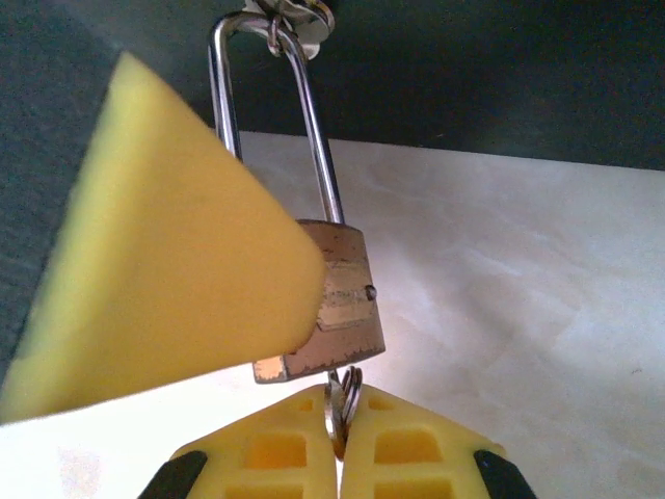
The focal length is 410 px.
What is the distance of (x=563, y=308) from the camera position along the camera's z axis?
10.8 centimetres

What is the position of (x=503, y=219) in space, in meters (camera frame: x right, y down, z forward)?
(0.051, -0.010, 0.121)

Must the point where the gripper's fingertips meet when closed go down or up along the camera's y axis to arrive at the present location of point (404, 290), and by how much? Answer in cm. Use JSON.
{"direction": "up", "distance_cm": 2.4}

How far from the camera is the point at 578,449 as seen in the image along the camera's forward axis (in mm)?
97

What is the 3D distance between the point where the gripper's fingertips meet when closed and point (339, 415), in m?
0.018

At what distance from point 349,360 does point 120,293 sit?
4.4 centimetres

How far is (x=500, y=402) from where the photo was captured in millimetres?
106

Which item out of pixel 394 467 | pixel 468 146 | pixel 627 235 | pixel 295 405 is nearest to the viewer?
pixel 394 467

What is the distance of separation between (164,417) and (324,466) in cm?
10.2

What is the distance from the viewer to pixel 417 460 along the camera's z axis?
7.3 centimetres

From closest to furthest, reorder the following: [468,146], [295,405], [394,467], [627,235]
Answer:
[394,467]
[295,405]
[627,235]
[468,146]

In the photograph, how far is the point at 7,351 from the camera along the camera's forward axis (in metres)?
0.035

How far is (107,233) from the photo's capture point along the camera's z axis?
38 mm

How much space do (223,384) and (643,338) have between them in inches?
4.77

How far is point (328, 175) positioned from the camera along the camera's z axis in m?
0.092

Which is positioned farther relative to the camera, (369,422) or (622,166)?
(622,166)

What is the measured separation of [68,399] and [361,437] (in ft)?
0.151

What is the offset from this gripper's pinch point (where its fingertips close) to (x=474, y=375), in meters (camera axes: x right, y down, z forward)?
(0.038, -0.002, 0.017)

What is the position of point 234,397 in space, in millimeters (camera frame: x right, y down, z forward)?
(-32, 47, 134)

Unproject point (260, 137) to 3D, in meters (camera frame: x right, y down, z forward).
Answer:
(-0.029, -0.047, 0.165)

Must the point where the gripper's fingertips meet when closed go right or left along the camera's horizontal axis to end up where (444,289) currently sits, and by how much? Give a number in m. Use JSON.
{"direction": "right", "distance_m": 0.032}

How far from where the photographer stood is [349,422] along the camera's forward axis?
0.244 ft

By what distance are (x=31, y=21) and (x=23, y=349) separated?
29 millimetres

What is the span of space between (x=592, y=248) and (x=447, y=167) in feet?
0.158

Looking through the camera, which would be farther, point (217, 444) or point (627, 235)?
point (627, 235)

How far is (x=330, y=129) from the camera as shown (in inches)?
5.76

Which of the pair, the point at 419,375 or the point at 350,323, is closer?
the point at 350,323
